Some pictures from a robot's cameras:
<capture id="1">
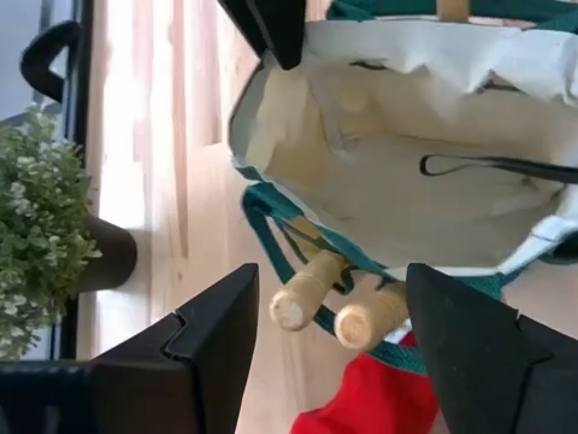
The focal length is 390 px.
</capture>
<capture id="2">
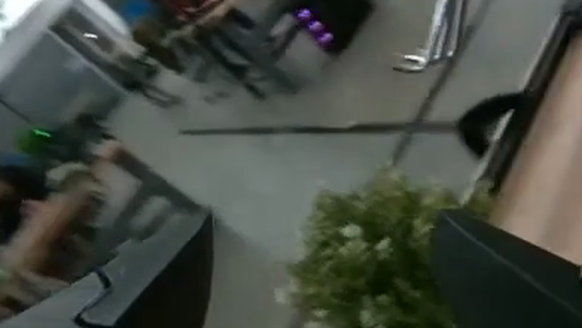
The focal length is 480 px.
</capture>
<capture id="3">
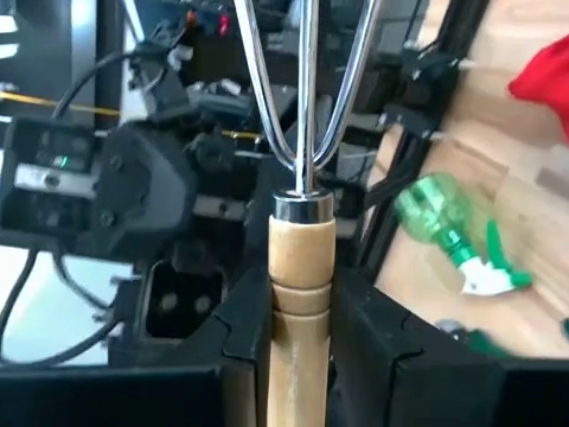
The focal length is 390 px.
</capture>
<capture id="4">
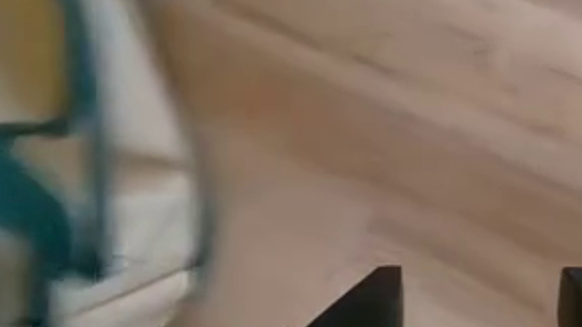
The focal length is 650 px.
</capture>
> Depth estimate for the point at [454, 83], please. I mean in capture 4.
Approximately 251 millimetres
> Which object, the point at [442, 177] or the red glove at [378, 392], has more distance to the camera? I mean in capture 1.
The point at [442, 177]
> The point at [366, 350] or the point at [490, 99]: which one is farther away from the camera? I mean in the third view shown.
The point at [490, 99]
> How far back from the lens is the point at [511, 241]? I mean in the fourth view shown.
Approximately 241 millimetres
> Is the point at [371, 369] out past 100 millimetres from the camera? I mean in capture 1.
Yep
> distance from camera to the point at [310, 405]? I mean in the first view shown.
Approximately 309 millimetres
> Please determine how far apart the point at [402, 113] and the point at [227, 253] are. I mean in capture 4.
Approximately 94 millimetres
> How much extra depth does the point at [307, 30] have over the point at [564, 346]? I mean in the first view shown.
Approximately 164 millimetres
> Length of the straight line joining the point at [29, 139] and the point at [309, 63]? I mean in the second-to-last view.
Approximately 149 millimetres
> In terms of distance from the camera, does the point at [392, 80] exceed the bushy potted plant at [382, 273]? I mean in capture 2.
Yep
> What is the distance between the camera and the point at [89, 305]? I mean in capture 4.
Approximately 199 millimetres
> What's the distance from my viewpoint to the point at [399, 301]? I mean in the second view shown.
Approximately 331 millimetres
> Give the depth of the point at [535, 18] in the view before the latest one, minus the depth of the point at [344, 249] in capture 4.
196 millimetres
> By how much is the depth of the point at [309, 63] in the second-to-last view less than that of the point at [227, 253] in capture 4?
199 millimetres
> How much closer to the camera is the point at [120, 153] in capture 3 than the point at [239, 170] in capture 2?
3461 millimetres
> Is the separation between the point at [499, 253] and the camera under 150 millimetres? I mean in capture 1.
Nope
